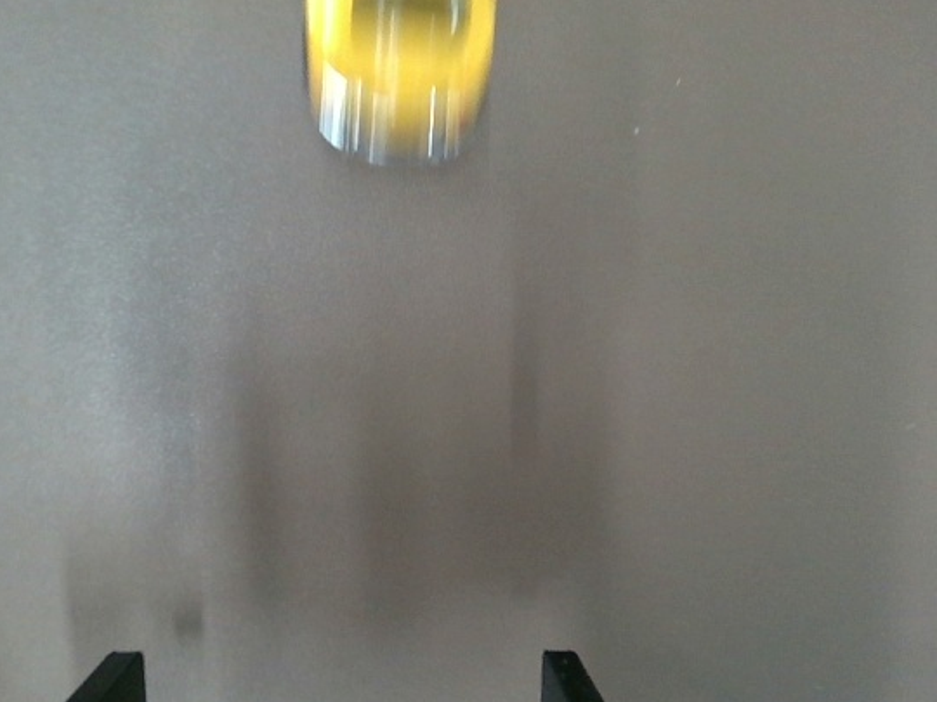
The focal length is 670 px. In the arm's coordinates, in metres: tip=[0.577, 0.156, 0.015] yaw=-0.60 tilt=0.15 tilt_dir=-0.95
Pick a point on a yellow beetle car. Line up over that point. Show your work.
Yellow beetle car: at (399, 56)
Where the gripper would land: (338, 623)
Gap right in the image ≈ 0.017 m
Gap up in the image ≈ 0.143 m
Image right, in the arm's axes = (cos(yaw), sin(yaw)) = (cos(-0.60), sin(-0.60)) = (0.825, -0.565)
Image up, in the arm's axes = (-sin(yaw), cos(yaw)) = (0.565, 0.825)
Move = gap right × image right + gap up × image up = 0.017 × (0.825, -0.565) + 0.143 × (0.565, 0.825) = (0.095, 0.108) m
Goal = tip + move = (0.577, 0.156) + (0.095, 0.108) = (0.672, 0.264) m
Distance to move = √(0.095² + 0.108²) = 0.144 m
Lined up before moving (within 0.02 m)? 0.144 ≥ 0.02, so no
